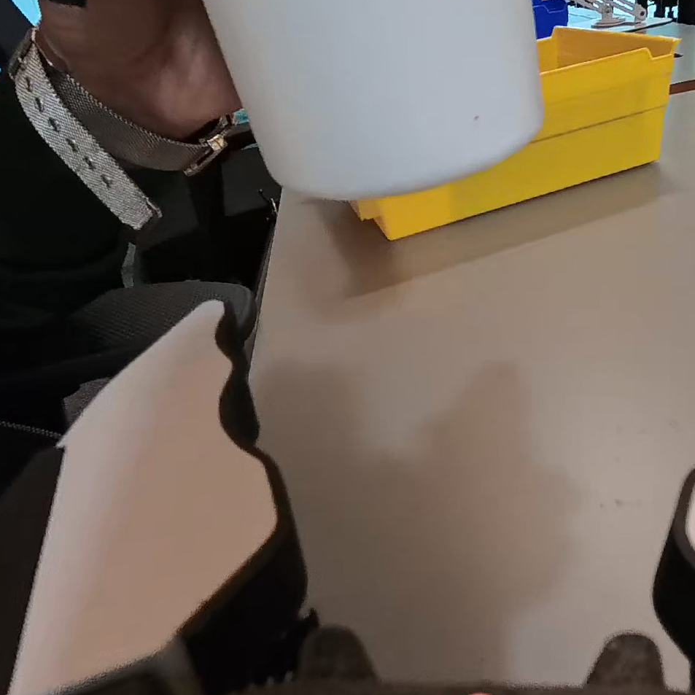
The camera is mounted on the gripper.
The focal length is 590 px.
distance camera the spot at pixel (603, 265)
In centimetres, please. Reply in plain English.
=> The depth of the spot at pixel (603, 265) is 36.6 cm.
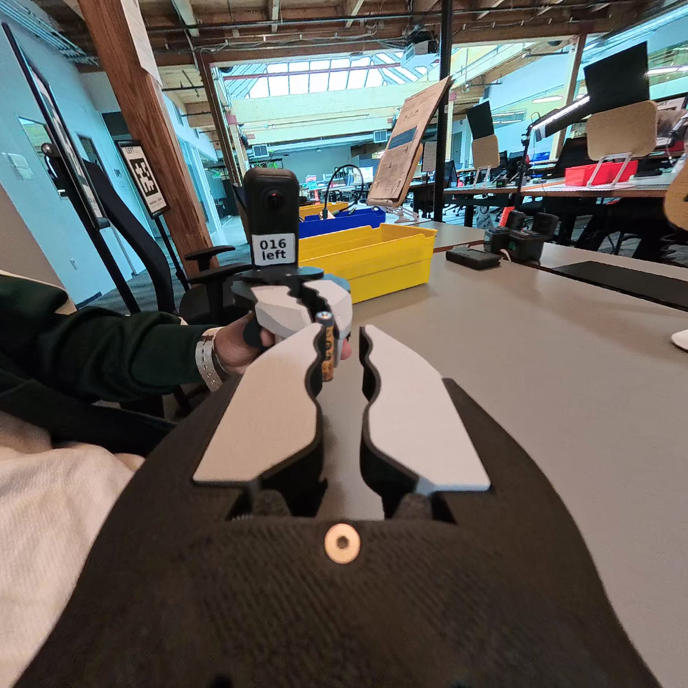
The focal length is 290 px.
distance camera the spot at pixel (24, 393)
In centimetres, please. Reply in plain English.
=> The depth of the spot at pixel (24, 393) is 25.3 cm.
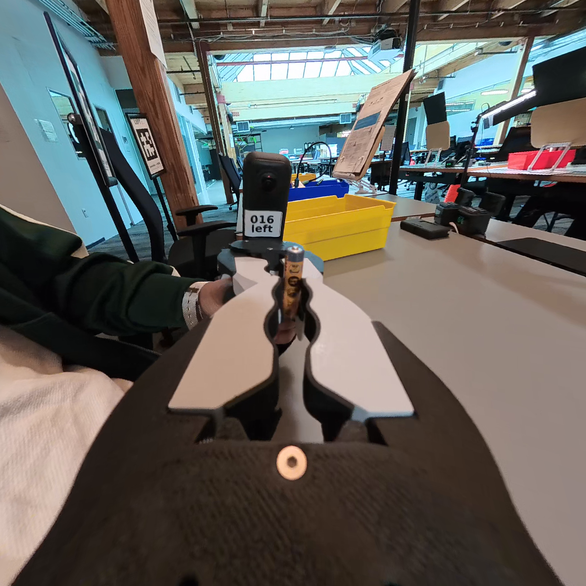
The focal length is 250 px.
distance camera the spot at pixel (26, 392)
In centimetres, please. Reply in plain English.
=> The depth of the spot at pixel (26, 392) is 19.8 cm.
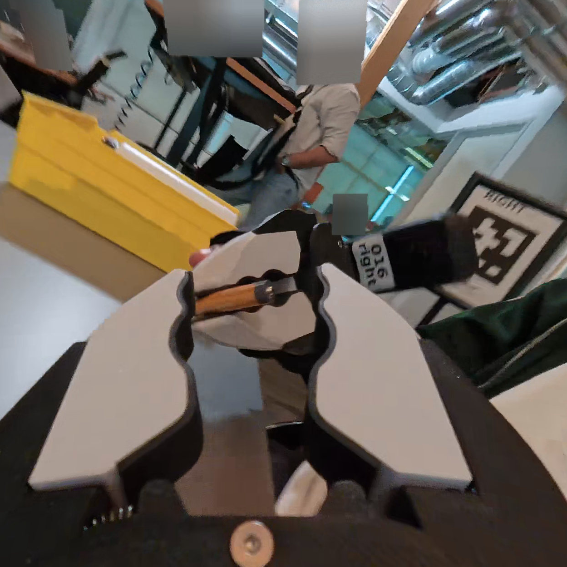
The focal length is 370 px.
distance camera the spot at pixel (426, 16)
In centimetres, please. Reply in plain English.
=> The depth of the spot at pixel (426, 16) is 288.4 cm.
